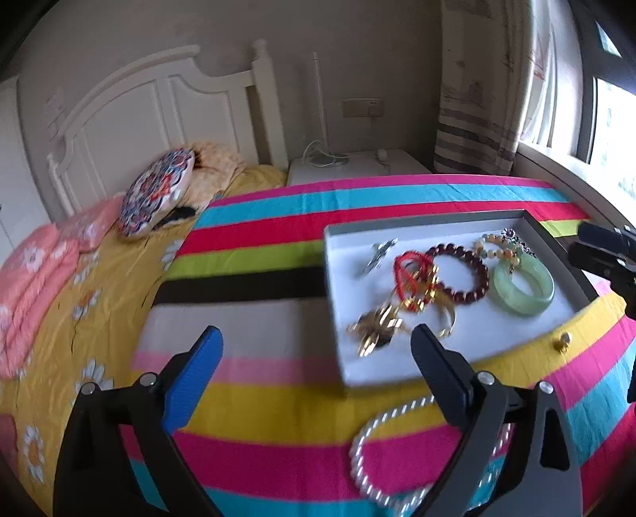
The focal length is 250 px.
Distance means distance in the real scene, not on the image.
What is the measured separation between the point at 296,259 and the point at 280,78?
0.894 m

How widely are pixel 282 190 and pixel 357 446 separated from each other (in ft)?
1.281

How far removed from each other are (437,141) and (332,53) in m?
0.541

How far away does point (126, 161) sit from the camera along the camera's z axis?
2.877ft

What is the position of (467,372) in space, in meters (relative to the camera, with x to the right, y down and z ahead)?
(0.053, 0.039, 0.068)

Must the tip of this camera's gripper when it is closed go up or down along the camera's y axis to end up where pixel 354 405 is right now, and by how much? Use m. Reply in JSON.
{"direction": "down", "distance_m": 0.065}

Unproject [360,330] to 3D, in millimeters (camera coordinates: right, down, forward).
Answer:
(34, 53, 185)

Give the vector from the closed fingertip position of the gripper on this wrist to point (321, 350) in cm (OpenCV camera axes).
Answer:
(0.4, 3.5, 5.5)

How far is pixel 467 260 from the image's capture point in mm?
230

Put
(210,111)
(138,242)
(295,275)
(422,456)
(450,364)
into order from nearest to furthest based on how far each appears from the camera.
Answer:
(450,364)
(422,456)
(295,275)
(138,242)
(210,111)

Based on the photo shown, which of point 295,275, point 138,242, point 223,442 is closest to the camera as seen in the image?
point 223,442

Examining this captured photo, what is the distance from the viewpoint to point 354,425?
13.7cm

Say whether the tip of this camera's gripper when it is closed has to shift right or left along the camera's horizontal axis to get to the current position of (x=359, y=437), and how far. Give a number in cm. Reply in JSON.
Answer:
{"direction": "right", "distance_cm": 2.8}

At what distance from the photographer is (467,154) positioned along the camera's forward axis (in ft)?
2.194

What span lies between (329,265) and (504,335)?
0.171 meters

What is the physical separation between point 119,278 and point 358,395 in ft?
2.369

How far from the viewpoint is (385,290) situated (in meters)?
0.220

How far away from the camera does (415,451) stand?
114mm

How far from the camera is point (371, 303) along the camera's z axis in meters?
0.211

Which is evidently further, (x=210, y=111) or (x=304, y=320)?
(x=210, y=111)

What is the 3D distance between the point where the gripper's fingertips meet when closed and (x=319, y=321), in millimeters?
79

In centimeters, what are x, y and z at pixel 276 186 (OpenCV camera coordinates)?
(-14.1, -26.4, 82.3)

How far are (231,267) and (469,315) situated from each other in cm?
25.5

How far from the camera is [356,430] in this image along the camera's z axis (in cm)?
13.4

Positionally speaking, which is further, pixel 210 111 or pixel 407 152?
pixel 407 152

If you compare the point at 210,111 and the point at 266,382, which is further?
the point at 210,111

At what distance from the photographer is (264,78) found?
73.5 cm
